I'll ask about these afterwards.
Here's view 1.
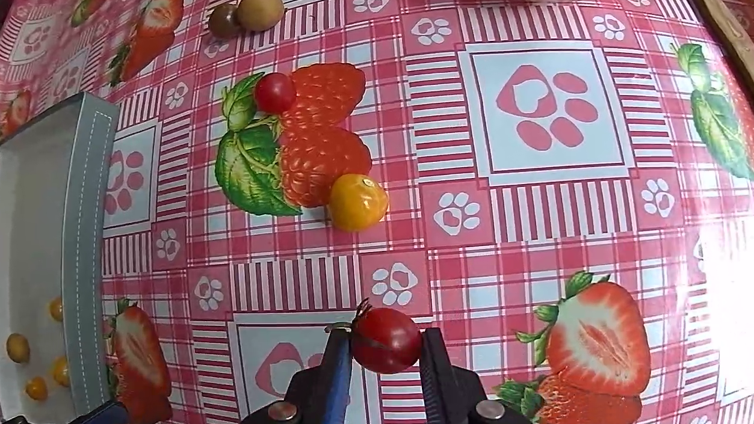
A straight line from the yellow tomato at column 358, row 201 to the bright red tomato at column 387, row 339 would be 5.7 centimeters long.
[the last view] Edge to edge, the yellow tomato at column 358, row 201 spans 2.4 centimeters.
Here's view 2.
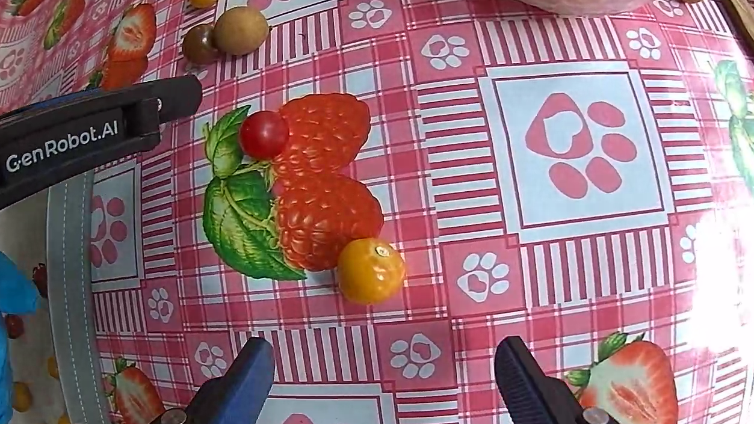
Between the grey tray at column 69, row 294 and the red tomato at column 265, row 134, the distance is 15.7 centimeters.
